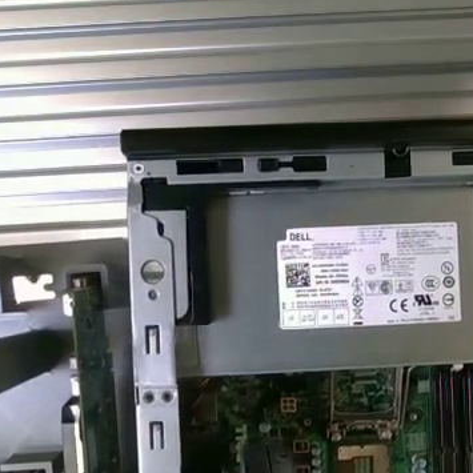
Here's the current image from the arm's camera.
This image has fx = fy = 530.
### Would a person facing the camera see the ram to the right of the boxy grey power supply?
yes

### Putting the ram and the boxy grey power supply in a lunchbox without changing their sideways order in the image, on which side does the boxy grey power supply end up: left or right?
right

